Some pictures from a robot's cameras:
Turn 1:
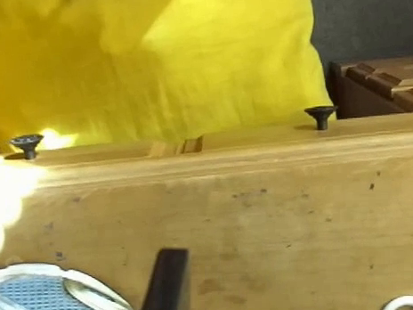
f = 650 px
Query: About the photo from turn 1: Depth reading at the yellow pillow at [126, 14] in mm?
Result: 692 mm.
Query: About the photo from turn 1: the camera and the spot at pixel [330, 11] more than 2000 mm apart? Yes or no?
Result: No.
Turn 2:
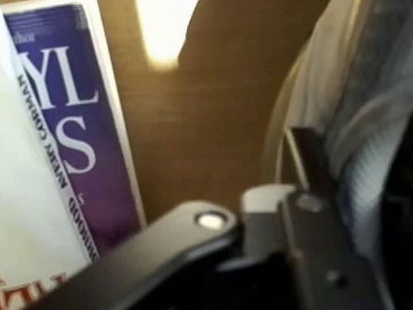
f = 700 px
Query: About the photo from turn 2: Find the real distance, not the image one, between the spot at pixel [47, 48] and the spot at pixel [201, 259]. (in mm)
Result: 130 mm.
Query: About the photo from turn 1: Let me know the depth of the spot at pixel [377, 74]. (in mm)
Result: 1001 mm.
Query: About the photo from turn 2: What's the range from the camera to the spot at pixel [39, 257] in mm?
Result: 230 mm.
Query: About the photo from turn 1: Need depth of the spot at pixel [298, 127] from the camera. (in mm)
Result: 617 mm.
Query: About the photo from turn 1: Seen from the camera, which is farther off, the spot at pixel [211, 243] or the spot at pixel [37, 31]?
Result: The spot at pixel [37, 31].
